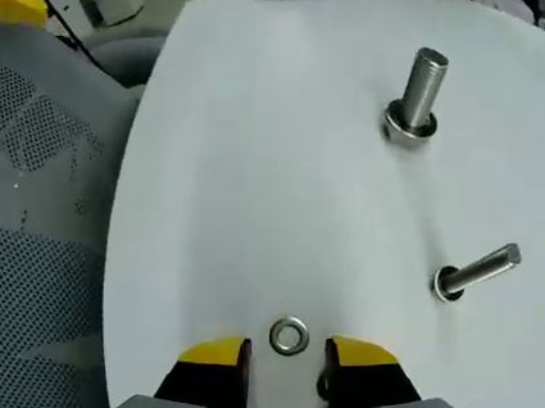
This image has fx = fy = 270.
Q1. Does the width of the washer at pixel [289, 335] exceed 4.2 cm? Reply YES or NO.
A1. NO.

